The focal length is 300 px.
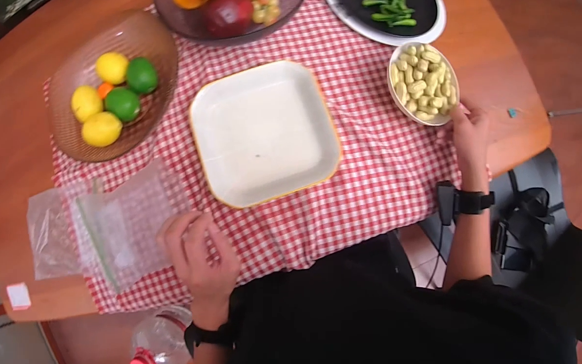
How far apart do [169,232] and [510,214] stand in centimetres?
97.0

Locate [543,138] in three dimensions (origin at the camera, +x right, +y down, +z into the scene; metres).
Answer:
(0.579, -0.090, 0.497)

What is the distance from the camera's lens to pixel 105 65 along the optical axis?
1.407ft

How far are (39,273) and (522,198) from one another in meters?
1.326

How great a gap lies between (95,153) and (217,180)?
0.790ft

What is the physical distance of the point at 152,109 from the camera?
46.7 centimetres

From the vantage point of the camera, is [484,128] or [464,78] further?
[464,78]

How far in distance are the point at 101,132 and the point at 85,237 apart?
0.202 meters

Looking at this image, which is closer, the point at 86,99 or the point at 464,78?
the point at 86,99

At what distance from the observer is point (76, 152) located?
1.454 ft

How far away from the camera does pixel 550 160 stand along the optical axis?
2.506 feet

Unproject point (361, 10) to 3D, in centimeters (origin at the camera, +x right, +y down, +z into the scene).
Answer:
(13.0, -31.4, 47.7)

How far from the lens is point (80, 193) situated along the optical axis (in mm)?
451

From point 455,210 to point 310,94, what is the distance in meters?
0.298

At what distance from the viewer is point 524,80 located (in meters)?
0.506

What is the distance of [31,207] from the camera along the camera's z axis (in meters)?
0.435

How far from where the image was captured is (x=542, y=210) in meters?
0.729

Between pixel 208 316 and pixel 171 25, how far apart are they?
0.426m

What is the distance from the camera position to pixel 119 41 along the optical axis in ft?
1.540

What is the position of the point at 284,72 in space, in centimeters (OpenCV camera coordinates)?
(-1.0, -17.2, 45.2)
